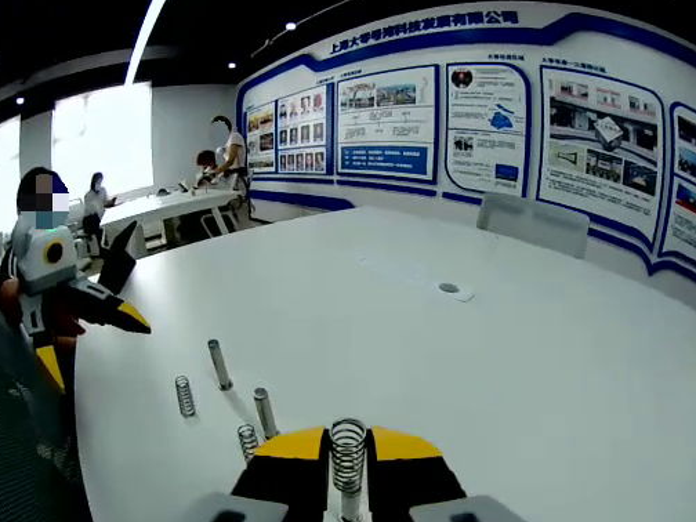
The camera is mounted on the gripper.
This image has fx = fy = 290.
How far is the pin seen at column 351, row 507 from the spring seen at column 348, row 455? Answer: Approximately 6.7 centimeters.
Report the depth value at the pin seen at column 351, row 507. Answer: Approximately 12.8 centimeters.
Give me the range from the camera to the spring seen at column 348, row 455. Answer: Approximately 10.5 centimeters.
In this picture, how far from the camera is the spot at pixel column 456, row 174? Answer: Approximately 210.8 centimeters.
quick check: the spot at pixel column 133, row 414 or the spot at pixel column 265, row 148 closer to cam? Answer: The spot at pixel column 133, row 414.
